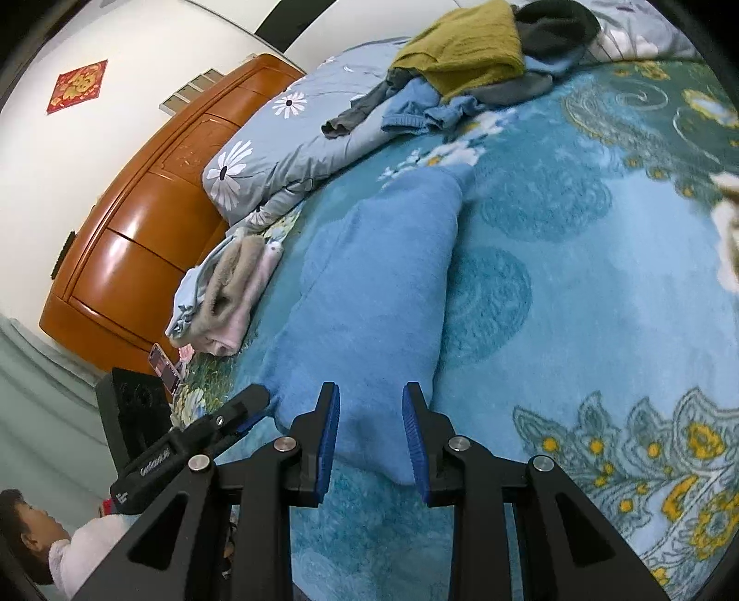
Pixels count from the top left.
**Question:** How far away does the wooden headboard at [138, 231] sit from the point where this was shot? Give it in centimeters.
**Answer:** Looks like 67.5 cm.

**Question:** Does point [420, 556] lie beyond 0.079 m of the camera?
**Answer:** yes

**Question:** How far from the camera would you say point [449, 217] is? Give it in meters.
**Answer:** Roughly 0.188 m.

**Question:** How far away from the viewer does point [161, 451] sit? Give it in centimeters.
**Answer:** 12.3 cm.

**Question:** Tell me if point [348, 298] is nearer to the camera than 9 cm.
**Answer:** no

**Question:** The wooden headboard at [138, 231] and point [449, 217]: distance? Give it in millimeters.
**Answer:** About 975 mm, straight-line.

